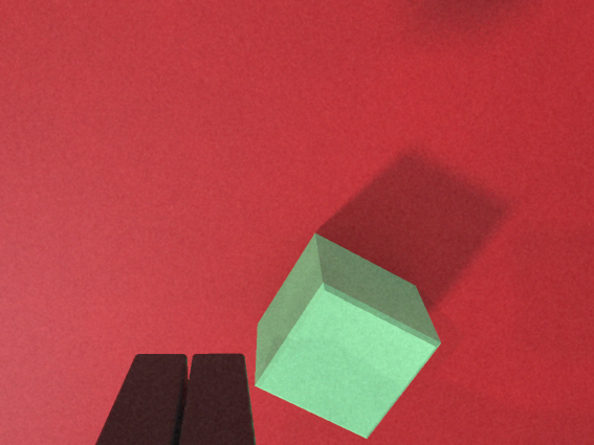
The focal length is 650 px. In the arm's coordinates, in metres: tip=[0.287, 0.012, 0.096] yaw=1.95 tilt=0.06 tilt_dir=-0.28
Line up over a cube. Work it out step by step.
Cube: pixel (343, 337)
Spot straight below the gripper: (222, 227)
Error right in the picture ≈ 0.031 m
Error up in the picture ≈ -0.014 m
Picture right, in the arm's axes = (cos(yaw), sin(yaw)) = (cos(1.95), sin(1.95)) = (-0.370, 0.929)
Picture up, in the arm's axes = (-sin(yaw), cos(yaw)) = (-0.929, -0.370)
Move = error right × picture right + error up × picture up = 0.031 × (-0.370, 0.929) + (-0.014) × (-0.929, -0.370) = (0.002, 0.034) m
Target = tip + move = (0.287, 0.012) + (0.002, 0.034) = (0.289, 0.046) m
Distance to move = √(0.002² + 0.034²) = 0.034 m
Lined up before moving (within 0.02 m)? 0.034 ≥ 0.02, so no
